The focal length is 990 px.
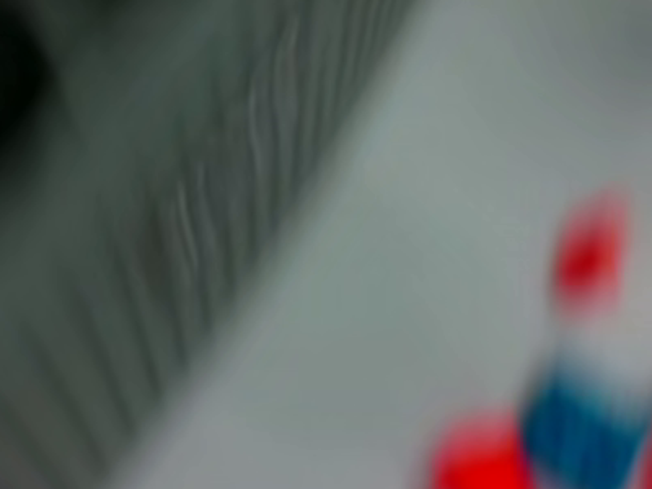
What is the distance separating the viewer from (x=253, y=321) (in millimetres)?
283

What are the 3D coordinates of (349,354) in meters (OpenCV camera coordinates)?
(0.007, 0.031, 0.282)

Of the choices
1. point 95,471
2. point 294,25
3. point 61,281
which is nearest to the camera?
point 61,281

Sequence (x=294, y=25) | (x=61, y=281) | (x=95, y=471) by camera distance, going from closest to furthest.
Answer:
(x=61, y=281), (x=294, y=25), (x=95, y=471)

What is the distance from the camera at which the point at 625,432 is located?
27.8 centimetres

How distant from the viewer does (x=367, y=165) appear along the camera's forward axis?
0.300m

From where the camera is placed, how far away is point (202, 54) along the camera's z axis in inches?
6.39

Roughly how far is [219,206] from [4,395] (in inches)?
2.62

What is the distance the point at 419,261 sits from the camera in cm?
29.2

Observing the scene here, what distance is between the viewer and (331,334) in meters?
0.284

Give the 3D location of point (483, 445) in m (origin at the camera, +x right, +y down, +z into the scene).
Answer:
(0.043, 0.056, 0.275)

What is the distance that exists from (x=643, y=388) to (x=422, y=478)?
67 millimetres

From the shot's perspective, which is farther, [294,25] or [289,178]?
[289,178]

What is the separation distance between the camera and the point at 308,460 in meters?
0.272

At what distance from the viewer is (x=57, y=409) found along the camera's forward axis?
0.202 m

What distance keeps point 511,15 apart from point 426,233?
7.8 cm

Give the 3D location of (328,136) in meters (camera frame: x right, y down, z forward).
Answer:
(0.001, -0.031, 0.280)

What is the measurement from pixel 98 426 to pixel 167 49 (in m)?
0.119

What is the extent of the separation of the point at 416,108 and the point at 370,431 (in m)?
0.100

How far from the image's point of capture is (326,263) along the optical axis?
0.952 ft

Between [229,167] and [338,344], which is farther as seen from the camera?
[338,344]

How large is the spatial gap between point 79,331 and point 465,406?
0.429 ft

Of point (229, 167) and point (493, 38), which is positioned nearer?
point (229, 167)
